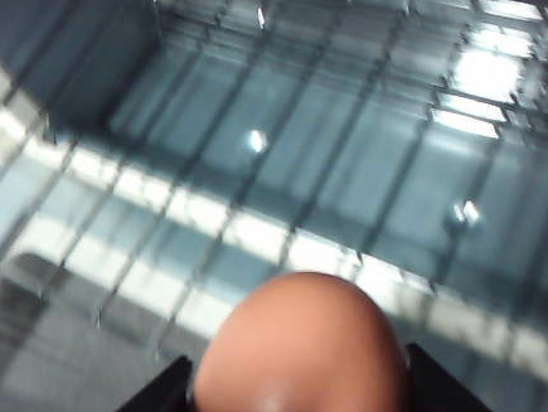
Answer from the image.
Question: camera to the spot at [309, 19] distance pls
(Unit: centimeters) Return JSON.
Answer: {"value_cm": 28.9}

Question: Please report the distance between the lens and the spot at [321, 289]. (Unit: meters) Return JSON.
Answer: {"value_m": 0.109}

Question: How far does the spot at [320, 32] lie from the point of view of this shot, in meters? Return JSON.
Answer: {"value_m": 0.288}

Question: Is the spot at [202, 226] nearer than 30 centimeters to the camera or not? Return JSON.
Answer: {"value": true}

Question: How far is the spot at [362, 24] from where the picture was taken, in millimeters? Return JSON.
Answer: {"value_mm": 279}

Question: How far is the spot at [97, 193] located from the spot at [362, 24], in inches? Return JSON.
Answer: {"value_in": 5.9}

